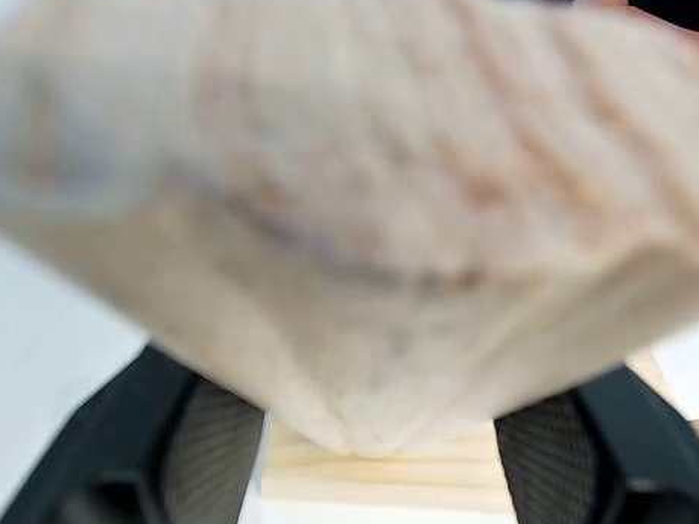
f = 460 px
The camera sees the surface at x=181, y=368 at a depth of 6.5 cm.
The camera sees the surface at x=243, y=413 at a depth of 7.8 cm.
The camera sees the surface at x=290, y=304 at a depth of 4.7 cm.
The camera sees the surface at x=537, y=418 at a depth of 7.1 cm.
